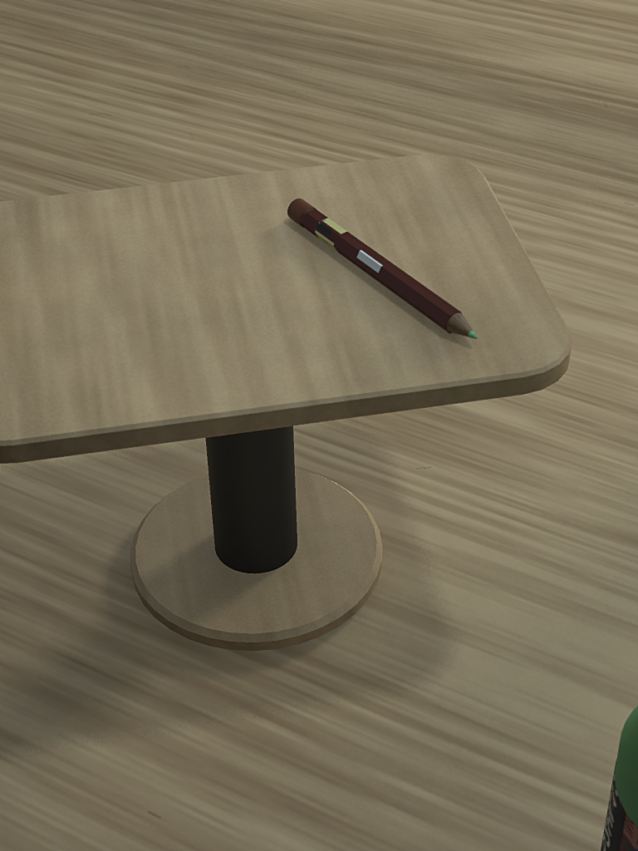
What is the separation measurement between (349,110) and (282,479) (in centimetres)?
34.2

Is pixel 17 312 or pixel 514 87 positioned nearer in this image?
pixel 17 312

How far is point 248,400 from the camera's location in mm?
403

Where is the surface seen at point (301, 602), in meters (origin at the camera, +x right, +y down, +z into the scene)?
(-0.006, 0.058, 0.496)

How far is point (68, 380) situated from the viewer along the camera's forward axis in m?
0.41

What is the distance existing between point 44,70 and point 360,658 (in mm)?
456

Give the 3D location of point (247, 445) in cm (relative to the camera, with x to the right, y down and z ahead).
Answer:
(-2.2, 0.6, 47.0)

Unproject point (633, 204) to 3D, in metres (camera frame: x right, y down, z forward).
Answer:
(0.147, -0.103, 0.700)

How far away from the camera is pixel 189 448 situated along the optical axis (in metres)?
0.57

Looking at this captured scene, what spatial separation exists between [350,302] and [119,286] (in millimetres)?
69

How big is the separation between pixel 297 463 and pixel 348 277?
12.9 centimetres

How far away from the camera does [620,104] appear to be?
2.546 feet

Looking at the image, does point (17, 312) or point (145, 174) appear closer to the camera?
point (17, 312)

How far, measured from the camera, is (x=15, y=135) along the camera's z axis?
76.1 cm

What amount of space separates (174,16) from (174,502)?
1.400 ft

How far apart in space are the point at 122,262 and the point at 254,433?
0.218ft

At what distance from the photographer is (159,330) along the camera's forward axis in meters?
0.43

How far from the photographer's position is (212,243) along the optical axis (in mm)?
463

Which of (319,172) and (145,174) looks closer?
(319,172)

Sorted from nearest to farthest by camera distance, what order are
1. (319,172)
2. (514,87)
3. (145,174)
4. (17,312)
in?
(17,312), (319,172), (145,174), (514,87)

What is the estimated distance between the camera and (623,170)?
2.375 ft

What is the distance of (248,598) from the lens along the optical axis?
0.50 metres

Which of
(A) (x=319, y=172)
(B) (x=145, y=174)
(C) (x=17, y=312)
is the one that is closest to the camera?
(C) (x=17, y=312)
